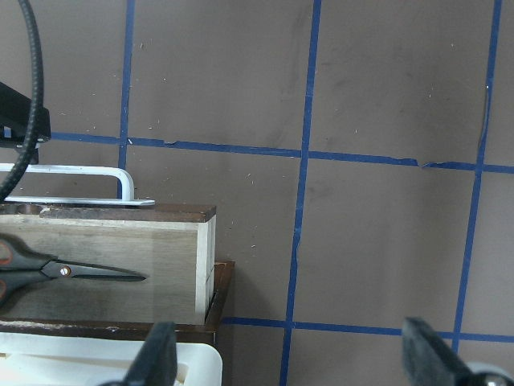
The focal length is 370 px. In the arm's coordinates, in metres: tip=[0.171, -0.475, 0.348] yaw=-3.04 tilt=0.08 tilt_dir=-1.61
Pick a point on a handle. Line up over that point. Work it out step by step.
Handle: at (13, 281)
Going straight down, the gripper lands at: (267, 230)
Gap right in the picture ~ -0.227 m
Gap up in the picture ~ -0.018 m
Picture right, in the arm's axes = (cos(yaw), sin(yaw)) = (cos(-3.04), sin(-3.04)) = (-0.995, -0.101)
Picture up, in the arm's axes = (-sin(yaw), cos(yaw)) = (0.101, -0.995)
Move = gap right * picture right + gap up * picture up = -0.227 * (-0.995, -0.101) + (-0.018) * (0.101, -0.995) = (0.224, 0.041) m
Target = tip + move = (0.171, -0.475) + (0.224, 0.041) = (0.395, -0.434) m
Distance to move = sqrt(0.224**2 + 0.041**2) = 0.228 m
Lined up already (within 0.02 m)? 0.228 >= 0.02, so no
